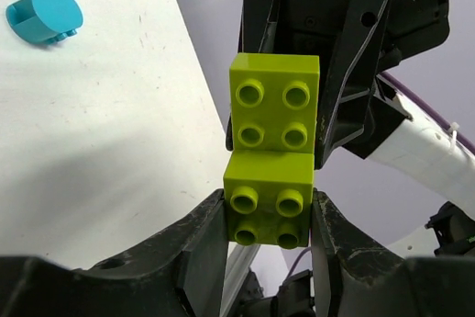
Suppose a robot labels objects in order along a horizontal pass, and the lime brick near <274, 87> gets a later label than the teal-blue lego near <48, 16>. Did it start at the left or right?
left

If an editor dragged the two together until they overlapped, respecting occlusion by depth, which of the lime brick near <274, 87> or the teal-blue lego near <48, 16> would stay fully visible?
the lime brick

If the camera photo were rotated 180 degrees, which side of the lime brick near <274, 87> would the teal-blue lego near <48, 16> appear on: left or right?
right

